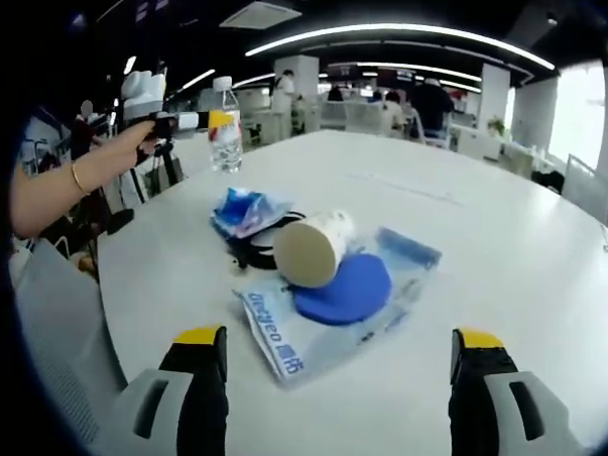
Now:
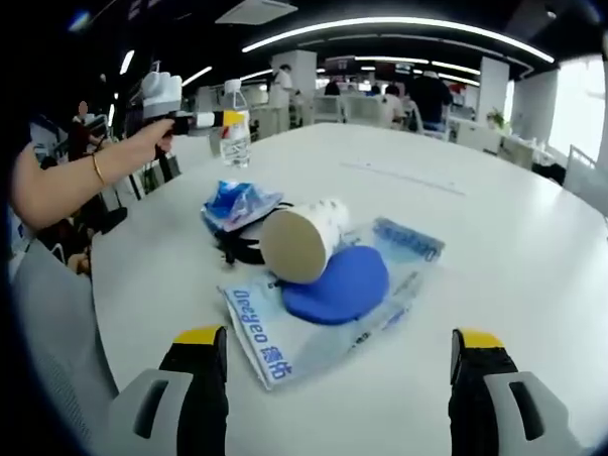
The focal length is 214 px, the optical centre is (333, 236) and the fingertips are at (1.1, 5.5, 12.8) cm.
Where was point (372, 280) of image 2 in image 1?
[376, 285]
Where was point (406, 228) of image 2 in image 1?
[406, 238]
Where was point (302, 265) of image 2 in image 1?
[315, 272]
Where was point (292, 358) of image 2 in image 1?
[304, 355]
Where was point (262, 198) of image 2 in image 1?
[273, 207]
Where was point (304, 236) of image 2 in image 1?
[316, 246]
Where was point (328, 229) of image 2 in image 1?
[338, 239]
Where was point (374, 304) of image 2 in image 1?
[378, 307]
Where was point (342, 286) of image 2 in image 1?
[348, 290]
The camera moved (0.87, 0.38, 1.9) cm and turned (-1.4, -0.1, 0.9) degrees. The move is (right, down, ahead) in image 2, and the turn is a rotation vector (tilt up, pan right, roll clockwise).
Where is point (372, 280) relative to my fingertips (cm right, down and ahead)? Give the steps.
In image 1: (376, 285)
Lens distortion: small
With the camera's turn undone = (376, 285) rotated by (1.4, 0.1, -0.9) degrees = (377, 279)
Shift in x = 377 - 372 = 5 px, too small to triangulate
Depth by eye ~ 19.6 cm
Right of the camera ~ 3.6 cm
Down from the camera ~ 4.2 cm
Offset = (right, down, depth) - fingertips = (3.6, 4.2, 19.6) - (1.1, 5.5, 12.8) = (2.5, -1.3, 6.8) cm
If I closed now, would that point be between the fingertips? no
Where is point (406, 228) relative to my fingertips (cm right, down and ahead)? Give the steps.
In image 1: (406, 238)
Lens distortion: small
With the camera's turn undone = (406, 238) rotated by (1.4, 0.1, -0.9) degrees = (406, 232)
Shift in y = 232 - 228 = 4 px, too small to triangulate
Depth by eye ~ 23.6 cm
Right of the camera ~ 8.4 cm
Down from the camera ~ -0.9 cm
Offset = (right, down, depth) - fingertips = (8.4, -0.9, 23.6) - (1.1, 5.5, 12.8) = (7.3, -6.4, 10.8) cm
If I closed now, would that point be between the fingertips? no
